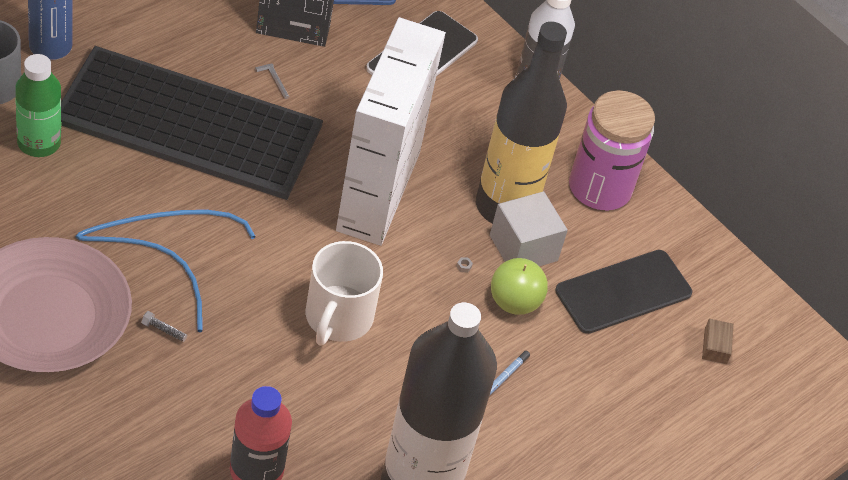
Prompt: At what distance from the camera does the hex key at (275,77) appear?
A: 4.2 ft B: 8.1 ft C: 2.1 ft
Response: B: 8.1 ft

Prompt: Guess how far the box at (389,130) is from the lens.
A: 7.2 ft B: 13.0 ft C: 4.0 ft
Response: A: 7.2 ft

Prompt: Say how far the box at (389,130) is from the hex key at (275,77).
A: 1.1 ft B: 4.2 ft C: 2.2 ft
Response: A: 1.1 ft

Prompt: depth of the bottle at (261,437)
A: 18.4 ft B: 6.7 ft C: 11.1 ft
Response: B: 6.7 ft

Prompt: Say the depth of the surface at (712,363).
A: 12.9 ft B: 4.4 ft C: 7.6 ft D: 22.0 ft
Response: C: 7.6 ft

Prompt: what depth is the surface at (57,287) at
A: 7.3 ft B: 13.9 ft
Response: A: 7.3 ft

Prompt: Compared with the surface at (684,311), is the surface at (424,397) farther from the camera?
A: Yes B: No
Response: B: No

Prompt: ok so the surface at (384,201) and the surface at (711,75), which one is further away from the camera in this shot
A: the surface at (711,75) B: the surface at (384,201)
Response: A: the surface at (711,75)

